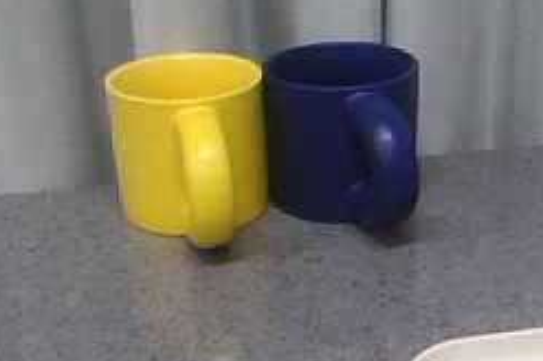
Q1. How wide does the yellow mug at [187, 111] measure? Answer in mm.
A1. 83

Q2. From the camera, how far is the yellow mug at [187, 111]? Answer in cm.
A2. 57

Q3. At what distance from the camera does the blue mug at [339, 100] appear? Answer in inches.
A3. 23

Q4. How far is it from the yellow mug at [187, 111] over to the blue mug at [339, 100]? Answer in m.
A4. 0.08

